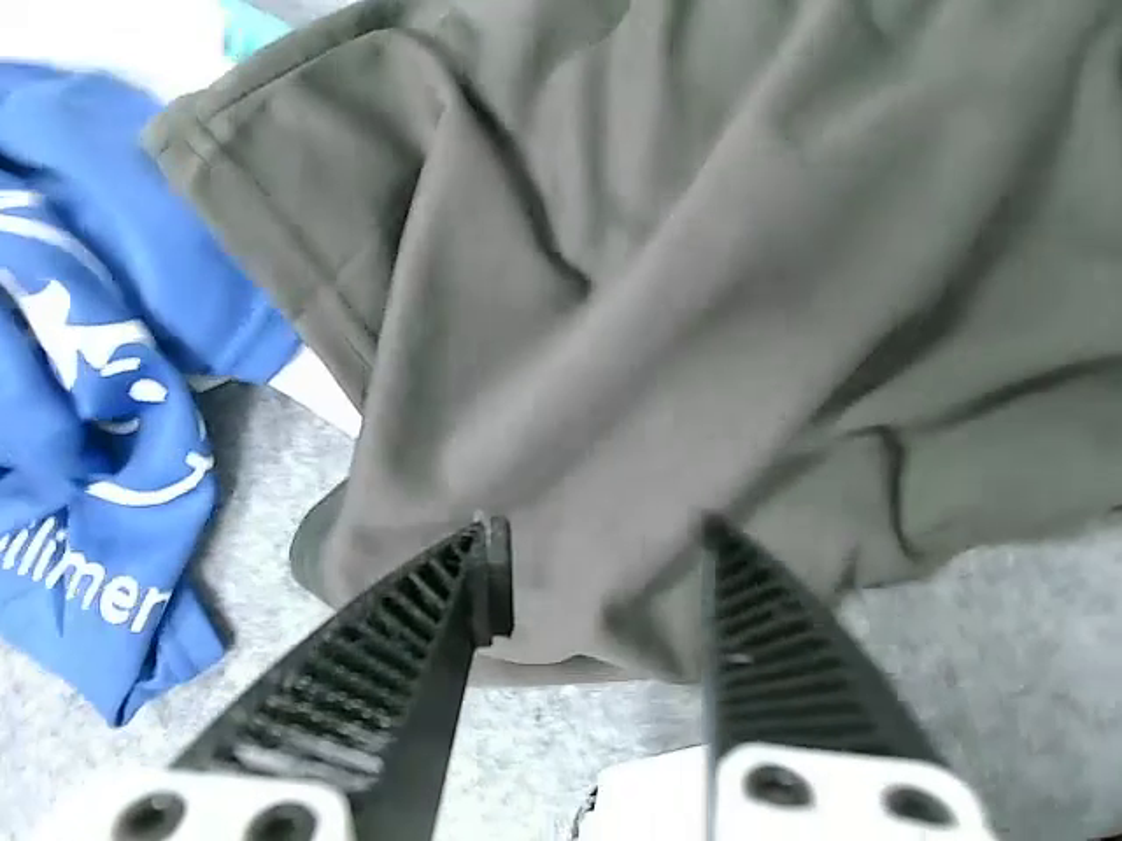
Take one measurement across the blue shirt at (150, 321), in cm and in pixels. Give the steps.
True span ≈ 20.5 cm
Endpoints: (150, 93), (150, 699)
Apparent span = 699 - 93 = 606 px
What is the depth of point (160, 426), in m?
0.250
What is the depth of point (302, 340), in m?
0.253
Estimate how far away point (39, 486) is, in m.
0.250
